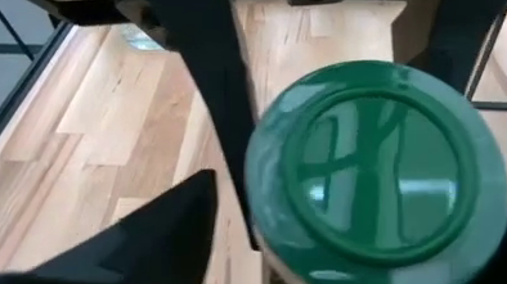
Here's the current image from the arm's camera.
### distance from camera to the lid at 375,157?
7.3 cm

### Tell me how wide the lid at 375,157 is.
4.4 cm

